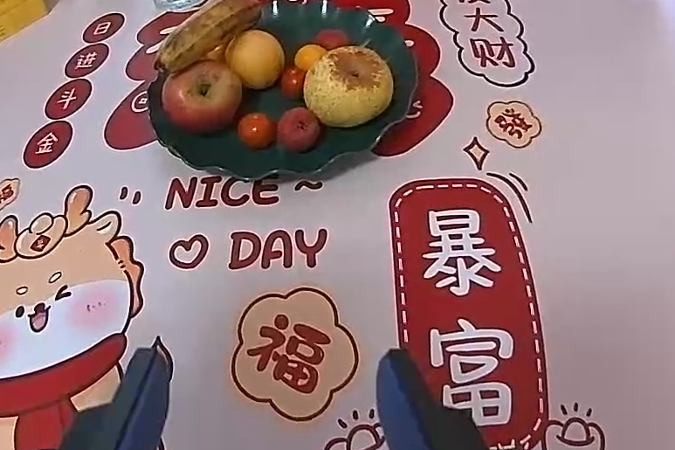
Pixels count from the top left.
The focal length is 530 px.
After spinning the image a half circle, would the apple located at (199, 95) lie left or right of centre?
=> right
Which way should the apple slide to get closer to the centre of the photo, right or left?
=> right
